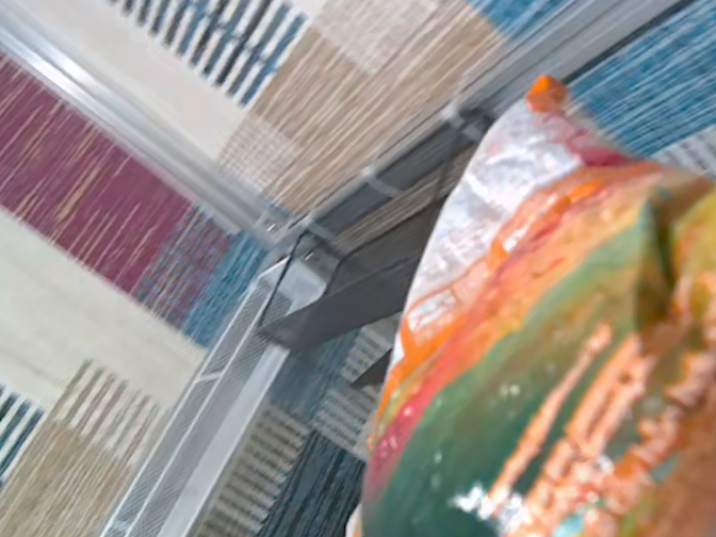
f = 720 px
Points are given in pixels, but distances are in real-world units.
The Euclidean distance from point (644, 90) to point (286, 530) measures 58.2 centimeters.
Point (286, 530) appears at a camera distance of 82.0 centimeters.
Seen from the camera, point (644, 90) lies at a depth of 51.4 centimeters.
Looking through the camera, point (37, 37) is about 80.1 centimeters away.
A string stretched from point (63, 216) to point (37, 37) would measure 17.3 centimeters.
Of point (611, 107) and point (93, 216), the one sitting further away is point (93, 216).
Point (63, 216) lies at roughly 79.7 centimeters from the camera.
Looking through the camera, point (30, 400) is about 73.7 centimeters away.
